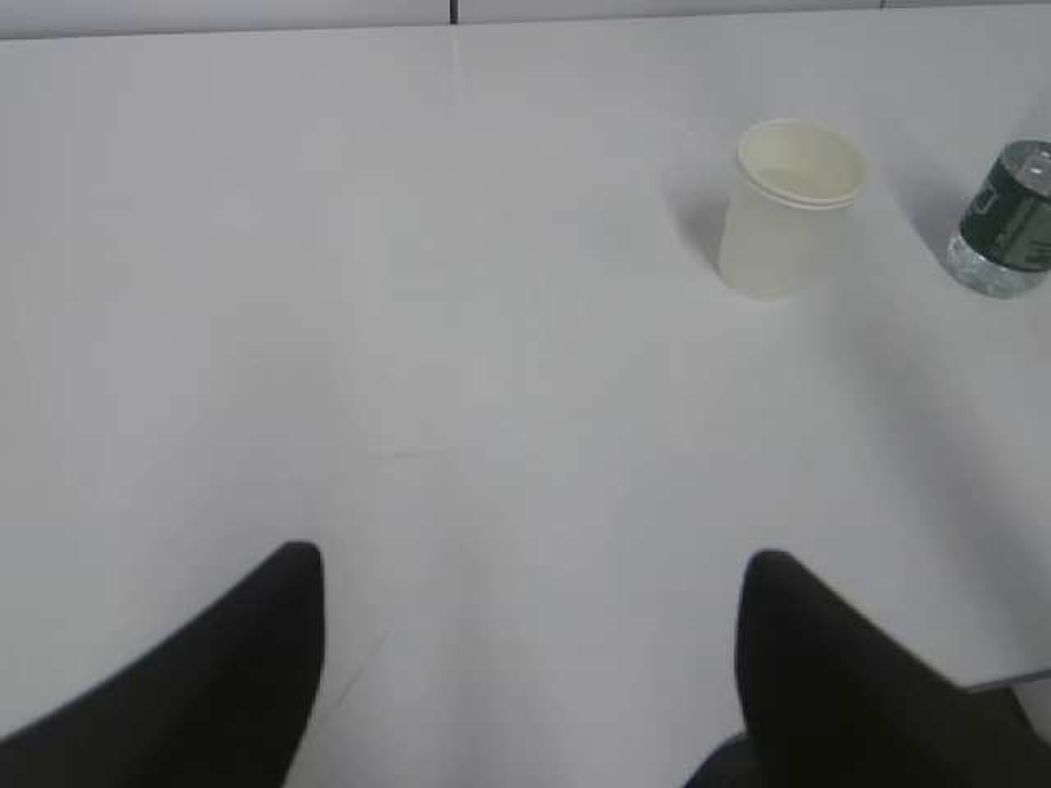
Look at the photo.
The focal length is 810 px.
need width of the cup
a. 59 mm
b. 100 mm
a. 59 mm
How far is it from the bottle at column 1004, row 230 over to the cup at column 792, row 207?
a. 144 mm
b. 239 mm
a. 144 mm
